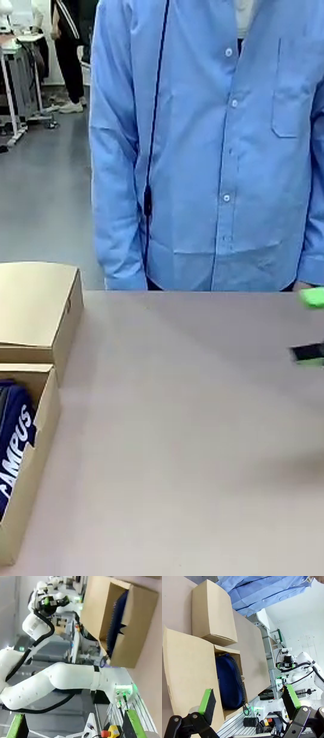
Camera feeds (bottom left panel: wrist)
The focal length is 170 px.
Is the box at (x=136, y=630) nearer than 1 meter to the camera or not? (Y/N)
Y.

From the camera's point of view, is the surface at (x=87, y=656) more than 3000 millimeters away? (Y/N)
N.

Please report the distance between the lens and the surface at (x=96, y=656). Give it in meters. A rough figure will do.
About 2.48 meters.

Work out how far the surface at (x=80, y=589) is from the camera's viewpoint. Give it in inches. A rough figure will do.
I'd estimate 85 inches.

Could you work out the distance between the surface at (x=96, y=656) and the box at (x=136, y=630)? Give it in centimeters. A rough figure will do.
Around 202 centimeters.

